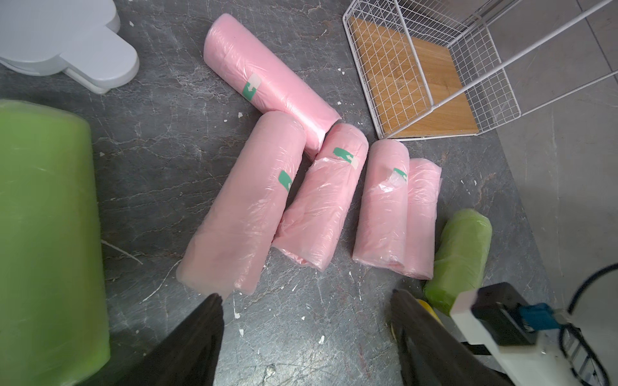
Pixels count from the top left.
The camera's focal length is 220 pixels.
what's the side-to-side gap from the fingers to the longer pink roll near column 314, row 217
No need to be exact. right: 5 mm
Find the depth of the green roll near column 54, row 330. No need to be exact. approx. 103 mm
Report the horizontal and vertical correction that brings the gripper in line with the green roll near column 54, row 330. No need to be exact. left: 121 mm and down: 16 mm
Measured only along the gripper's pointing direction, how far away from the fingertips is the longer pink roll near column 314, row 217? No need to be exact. approx. 84 mm
